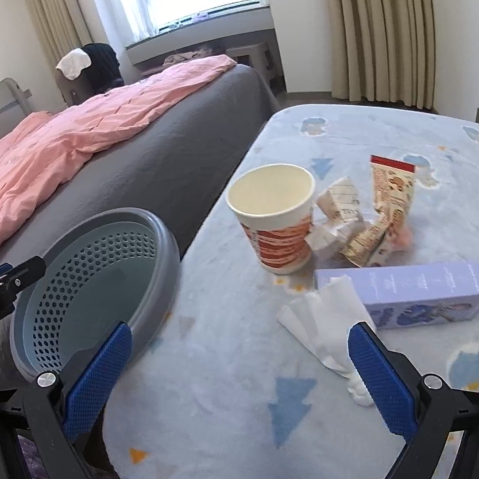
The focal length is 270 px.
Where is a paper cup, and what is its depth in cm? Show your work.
Pixel: (271, 199)
Edges: (257, 167), (309, 259)
Size in pixels = √((309 − 257)² + (259 − 167)²) = 106 px
Physical size ≈ 9.5 cm
Depth = focal length × physical size / size in pixels = 270 × 9.5 / 106 = 24.2 cm
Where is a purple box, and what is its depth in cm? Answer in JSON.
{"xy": [408, 295], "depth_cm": 16.2}
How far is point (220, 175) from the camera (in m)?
0.783
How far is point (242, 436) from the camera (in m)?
0.161
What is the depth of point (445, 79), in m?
1.002
